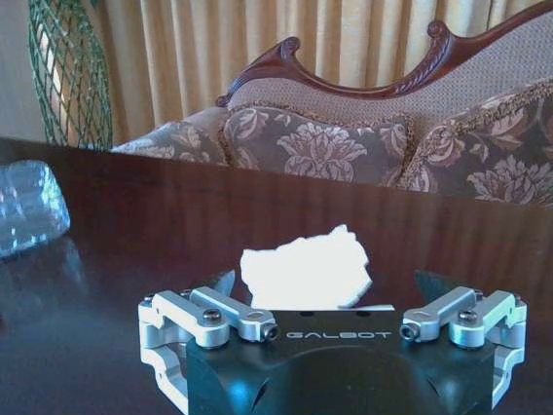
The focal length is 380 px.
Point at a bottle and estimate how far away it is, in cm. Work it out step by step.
Position in the image: (33, 208)
Endpoints: (35, 161), (35, 245)
Apparent size = 245 − 161 = 84 px
Physical size ≈ 6.5 cm
Depth = focal length × physical size / apparent size = 380 × 6.5 / 84 = 29.4 cm
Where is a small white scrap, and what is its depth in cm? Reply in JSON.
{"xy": [313, 274], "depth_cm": 22.1}
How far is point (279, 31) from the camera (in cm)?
207.5
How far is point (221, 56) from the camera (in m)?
2.224
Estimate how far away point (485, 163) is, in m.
1.190
